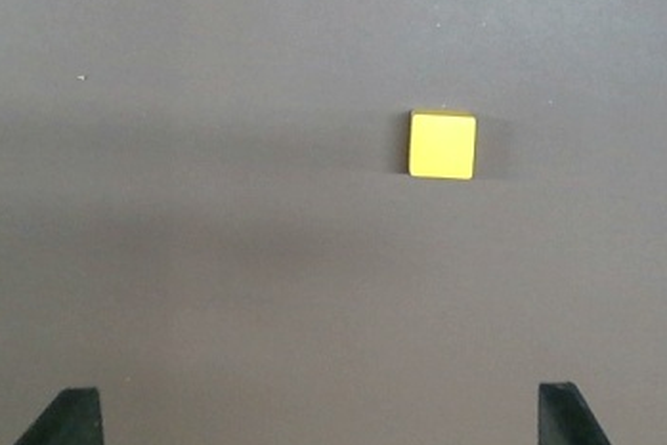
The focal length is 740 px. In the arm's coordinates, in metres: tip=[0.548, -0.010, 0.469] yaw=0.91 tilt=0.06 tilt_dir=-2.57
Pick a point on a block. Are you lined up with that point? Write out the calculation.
Block: pixel (442, 144)
Where the gripper would land: (384, 145)
Offset right in the picture ≈ 0.048 m
Offset up in the picture ≈ 0.005 m
Picture right, in the arm's axes = (cos(yaw), sin(yaw)) = (cos(0.91), sin(0.91)) = (0.614, 0.790)
Picture up, in the arm's axes = (-sin(yaw), cos(yaw)) = (-0.790, 0.614)
Move = offset right × picture right + offset up × picture up = 0.048 × (0.614, 0.790) + 0.005 × (-0.790, 0.614) = (0.026, 0.041) m
Goal = tip + move = (0.548, -0.010) + (0.026, 0.041) = (0.574, 0.031) m
Distance to move = √(0.026² + 0.041²) = 0.049 m
Lined up (within 0.02 m)? 0.049 ≥ 0.02, so no
